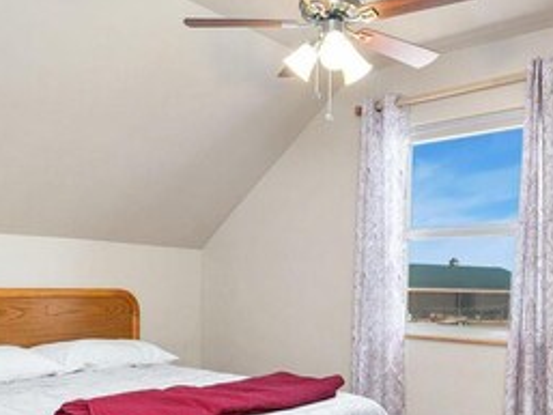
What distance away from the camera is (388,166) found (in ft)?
11.6

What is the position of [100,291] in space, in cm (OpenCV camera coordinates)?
(-118, 58, 415)

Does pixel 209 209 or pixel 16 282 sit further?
pixel 209 209

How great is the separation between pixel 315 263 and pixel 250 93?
1102mm

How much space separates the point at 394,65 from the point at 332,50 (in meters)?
1.35

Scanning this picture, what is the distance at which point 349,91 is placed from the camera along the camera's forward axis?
12.8ft

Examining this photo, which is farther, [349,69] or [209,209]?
[209,209]

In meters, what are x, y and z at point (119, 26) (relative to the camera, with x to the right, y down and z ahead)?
(-0.72, -0.81, 3.08)

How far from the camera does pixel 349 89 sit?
3.89m

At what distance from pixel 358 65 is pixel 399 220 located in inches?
47.9

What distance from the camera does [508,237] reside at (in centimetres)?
323

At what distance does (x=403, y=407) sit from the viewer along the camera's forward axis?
3.32 m

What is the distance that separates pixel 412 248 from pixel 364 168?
0.54m

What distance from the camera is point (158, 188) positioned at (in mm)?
4087

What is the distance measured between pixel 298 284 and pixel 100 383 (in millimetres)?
1482

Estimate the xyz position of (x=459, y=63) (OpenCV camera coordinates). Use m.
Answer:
(0.99, -0.75, 3.44)

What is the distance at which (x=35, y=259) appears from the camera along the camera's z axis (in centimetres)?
388

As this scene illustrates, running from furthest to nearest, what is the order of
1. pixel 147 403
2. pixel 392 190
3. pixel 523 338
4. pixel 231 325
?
1. pixel 231 325
2. pixel 392 190
3. pixel 523 338
4. pixel 147 403

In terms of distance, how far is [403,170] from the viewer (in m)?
3.58

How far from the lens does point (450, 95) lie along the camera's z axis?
3.42 metres

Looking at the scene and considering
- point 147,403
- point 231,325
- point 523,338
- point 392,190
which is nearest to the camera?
point 147,403

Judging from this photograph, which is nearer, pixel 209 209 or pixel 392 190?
pixel 392 190

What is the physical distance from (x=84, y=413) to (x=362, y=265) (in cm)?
188
